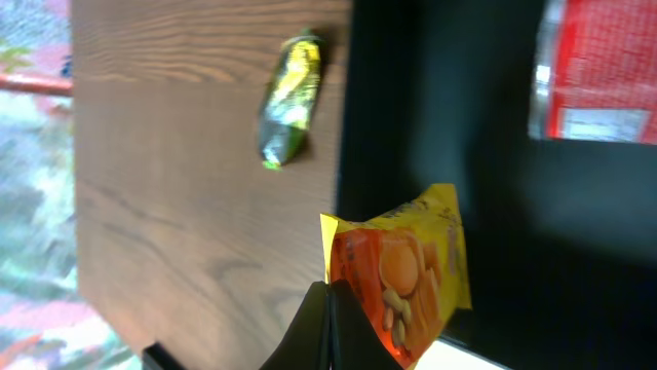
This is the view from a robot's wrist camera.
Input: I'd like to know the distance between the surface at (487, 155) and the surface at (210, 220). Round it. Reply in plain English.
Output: Roughly 0.30 meters in a straight line.
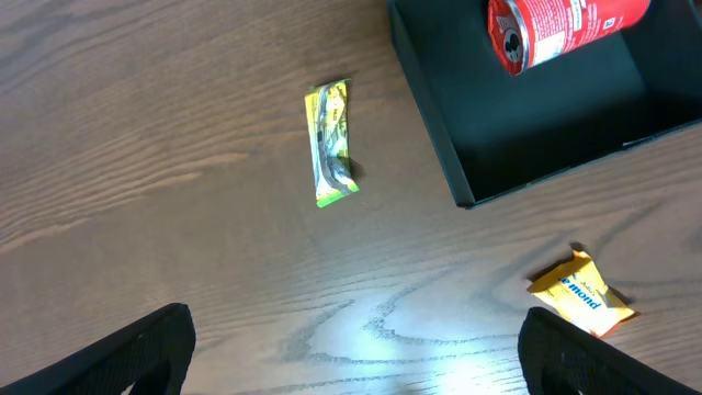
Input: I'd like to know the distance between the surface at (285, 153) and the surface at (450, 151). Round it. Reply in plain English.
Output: Roughly 0.18 meters in a straight line.
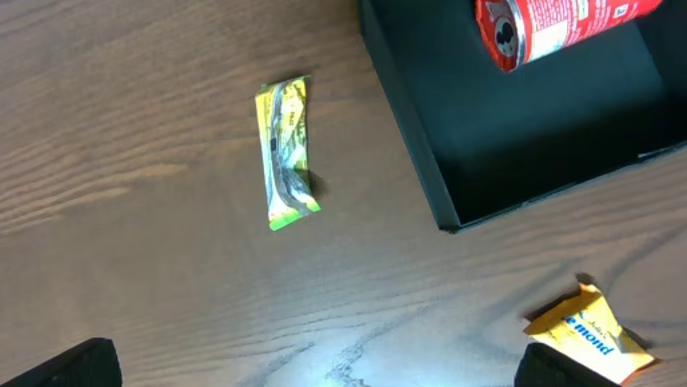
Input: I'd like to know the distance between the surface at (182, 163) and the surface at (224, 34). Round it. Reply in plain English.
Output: Roughly 0.12 meters in a straight line.
